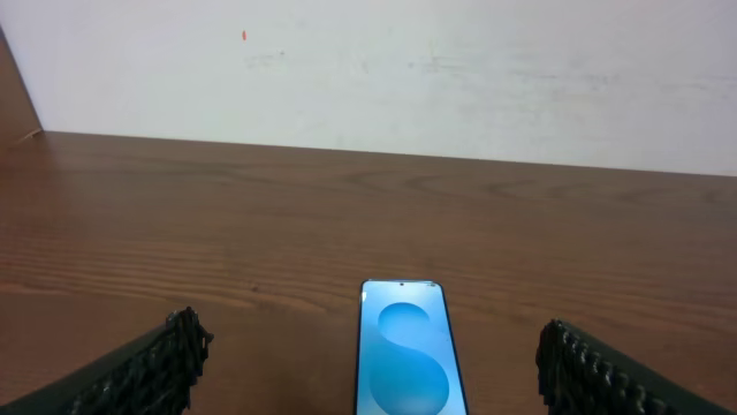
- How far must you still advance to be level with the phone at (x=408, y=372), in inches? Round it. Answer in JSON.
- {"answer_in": 5}
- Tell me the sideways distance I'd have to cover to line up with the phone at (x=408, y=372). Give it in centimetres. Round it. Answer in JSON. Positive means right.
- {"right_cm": 3}
